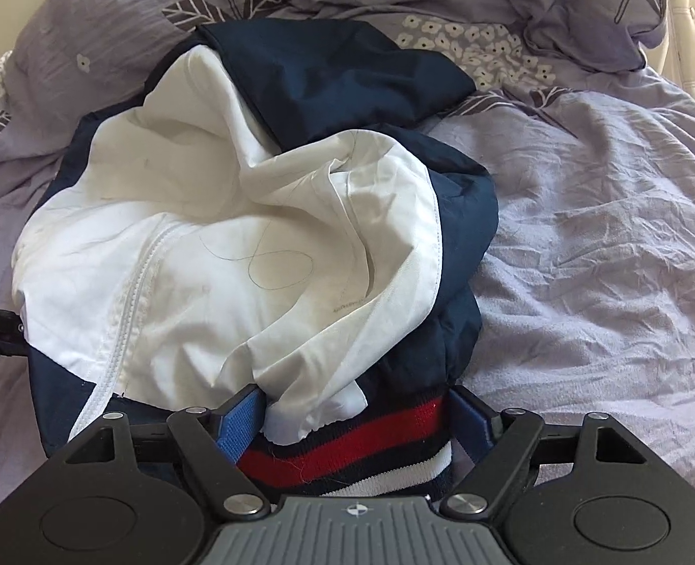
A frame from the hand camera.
> Estimate how far from the lens the surface at (77, 103) is. Use a full sentence.
The distance from the camera to the surface at (77, 103) comes out to 40.6 centimeters.
> Estimate how far from the lens the lilac sheet @ (604, 257) is. Use a full sentence.
Looking through the camera, the lilac sheet @ (604, 257) is about 17.0 centimeters away.
> What's the depth of the rumpled lilac duvet @ (451, 2) in this frame? Use a full sentence.
The estimated depth of the rumpled lilac duvet @ (451, 2) from the camera is 35.3 centimeters.
> Please compute the straight-line distance between the surface at (454, 2) and the surface at (530, 201). Reply in plain English.
Straight-line distance, the surface at (454, 2) to the surface at (530, 201): 32.2 centimeters.
